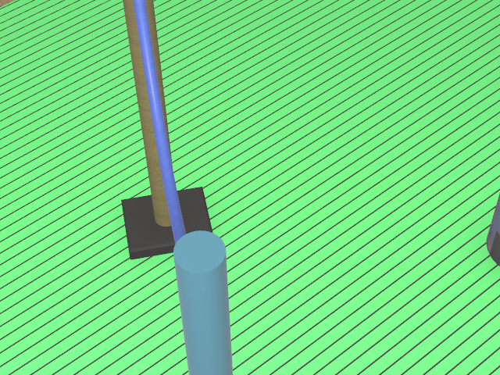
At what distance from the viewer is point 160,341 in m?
0.805

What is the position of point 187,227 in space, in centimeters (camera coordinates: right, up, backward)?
(-5.8, -3.7, -86.6)

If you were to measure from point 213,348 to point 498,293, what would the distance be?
1.434ft

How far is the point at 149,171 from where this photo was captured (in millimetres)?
815

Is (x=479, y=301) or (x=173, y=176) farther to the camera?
(x=479, y=301)

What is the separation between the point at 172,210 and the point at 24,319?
0.254 meters

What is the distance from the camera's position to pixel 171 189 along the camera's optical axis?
2.138 ft

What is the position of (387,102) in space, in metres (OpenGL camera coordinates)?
(0.146, 0.090, -0.991)

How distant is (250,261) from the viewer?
859 millimetres

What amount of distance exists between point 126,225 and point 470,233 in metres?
0.321

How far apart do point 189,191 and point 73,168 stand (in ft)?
0.419

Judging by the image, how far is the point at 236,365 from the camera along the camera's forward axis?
78.9 centimetres

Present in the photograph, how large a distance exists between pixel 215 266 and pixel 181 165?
525mm

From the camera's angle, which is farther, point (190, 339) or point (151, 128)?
point (151, 128)

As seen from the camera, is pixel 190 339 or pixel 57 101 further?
pixel 57 101

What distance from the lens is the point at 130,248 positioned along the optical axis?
0.851 meters

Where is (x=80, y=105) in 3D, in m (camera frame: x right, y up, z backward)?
(-0.180, 0.088, -0.995)

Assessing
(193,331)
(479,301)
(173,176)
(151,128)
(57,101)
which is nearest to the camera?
(193,331)

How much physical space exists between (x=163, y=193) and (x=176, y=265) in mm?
413

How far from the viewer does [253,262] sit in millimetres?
858

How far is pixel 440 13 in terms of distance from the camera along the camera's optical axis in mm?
1085

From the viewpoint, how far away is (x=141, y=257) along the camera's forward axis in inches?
33.84

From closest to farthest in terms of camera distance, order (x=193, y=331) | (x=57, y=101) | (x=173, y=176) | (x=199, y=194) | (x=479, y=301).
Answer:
(x=193, y=331) → (x=173, y=176) → (x=479, y=301) → (x=199, y=194) → (x=57, y=101)
